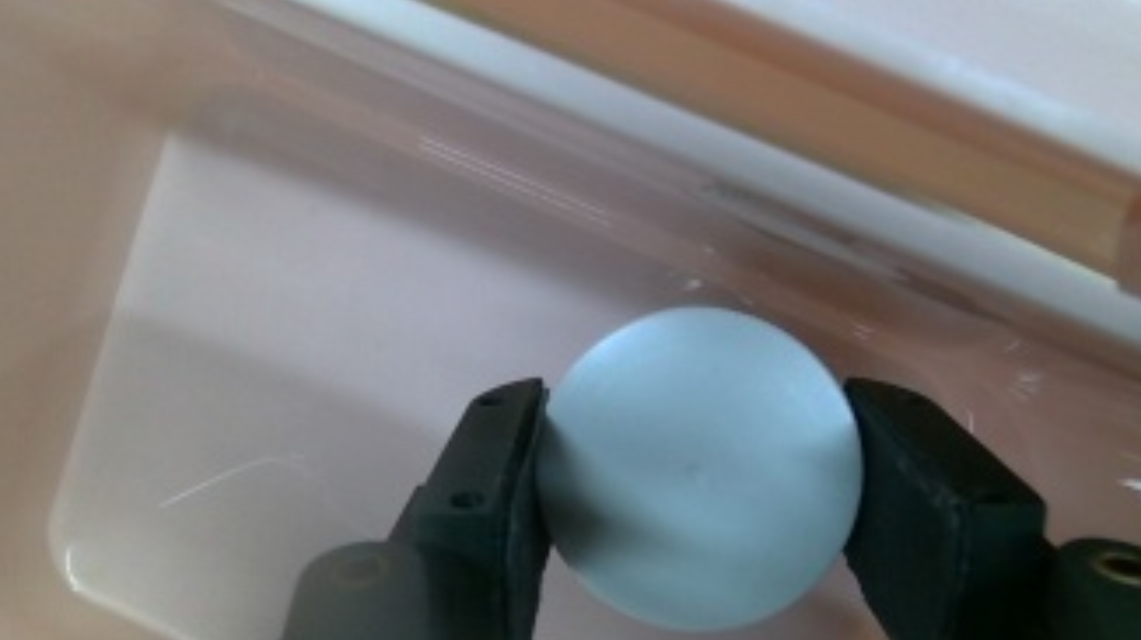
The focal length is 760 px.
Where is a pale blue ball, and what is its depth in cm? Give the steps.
Position in the image: (698, 466)
Edges: (540, 470), (862, 470)
Size in pixels = 862 − 540 = 322 px
Physical size ≈ 3.7 cm
Distance from the camera = focal length × physical size ÷ size in pixels = 760 × 3.7 ÷ 322 = 8.7 cm
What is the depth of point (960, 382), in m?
0.18
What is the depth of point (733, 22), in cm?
5.8
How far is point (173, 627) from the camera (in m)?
0.20
